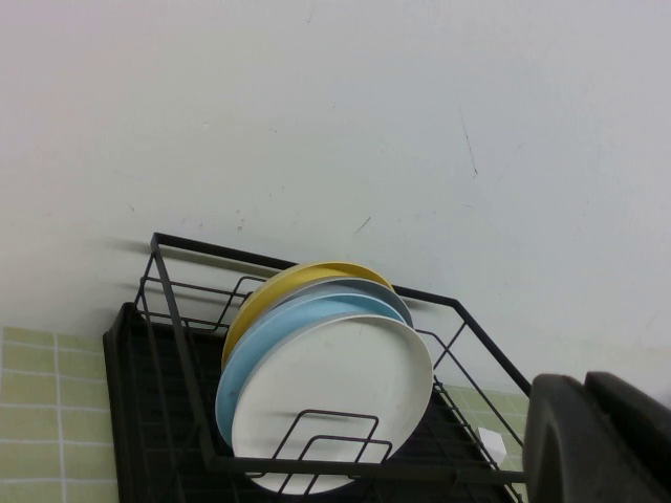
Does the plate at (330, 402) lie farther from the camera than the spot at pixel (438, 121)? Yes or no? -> no
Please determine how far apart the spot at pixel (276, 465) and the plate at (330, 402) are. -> Looks like 14.5 centimeters.
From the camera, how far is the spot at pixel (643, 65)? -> 75.7 centimeters.
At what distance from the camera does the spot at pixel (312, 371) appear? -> 58.5 centimeters.
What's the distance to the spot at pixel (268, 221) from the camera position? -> Roughly 73.4 centimeters.
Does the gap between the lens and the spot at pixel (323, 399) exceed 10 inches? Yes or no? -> yes
